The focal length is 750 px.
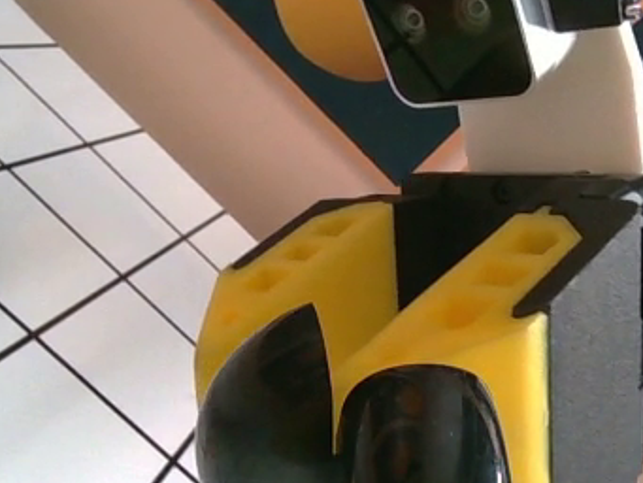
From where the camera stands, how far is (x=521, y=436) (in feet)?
0.36

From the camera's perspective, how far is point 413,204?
0.18 m

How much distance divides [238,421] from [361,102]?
625mm

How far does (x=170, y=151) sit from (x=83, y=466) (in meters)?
0.44

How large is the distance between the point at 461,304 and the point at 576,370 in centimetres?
2.2

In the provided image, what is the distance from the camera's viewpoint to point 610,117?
0.17 metres

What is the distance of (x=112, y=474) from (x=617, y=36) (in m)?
0.32

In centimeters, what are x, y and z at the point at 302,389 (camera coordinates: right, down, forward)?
(-0.3, 2.2, 11.1)

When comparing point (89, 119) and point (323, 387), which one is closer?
point (323, 387)

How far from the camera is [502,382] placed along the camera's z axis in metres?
0.11

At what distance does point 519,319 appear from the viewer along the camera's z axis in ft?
0.37

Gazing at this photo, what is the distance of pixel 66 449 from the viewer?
374 millimetres

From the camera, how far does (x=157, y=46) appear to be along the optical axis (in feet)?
2.45

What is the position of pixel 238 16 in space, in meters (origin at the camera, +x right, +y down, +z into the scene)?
(-0.075, -0.209, 0.722)

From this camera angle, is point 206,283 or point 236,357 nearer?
point 236,357

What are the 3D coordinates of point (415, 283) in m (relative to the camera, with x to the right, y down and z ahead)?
(0.023, 0.010, 0.181)

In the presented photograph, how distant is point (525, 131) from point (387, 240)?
0.147 feet

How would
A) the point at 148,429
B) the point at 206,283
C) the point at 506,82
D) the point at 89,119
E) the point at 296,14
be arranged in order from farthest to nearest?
1. the point at 296,14
2. the point at 89,119
3. the point at 206,283
4. the point at 148,429
5. the point at 506,82

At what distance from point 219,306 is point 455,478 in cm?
8.3

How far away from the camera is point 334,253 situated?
0.530ft

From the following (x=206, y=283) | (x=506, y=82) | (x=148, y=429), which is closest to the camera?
(x=506, y=82)

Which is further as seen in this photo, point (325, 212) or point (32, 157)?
point (32, 157)

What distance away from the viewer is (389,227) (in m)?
0.17
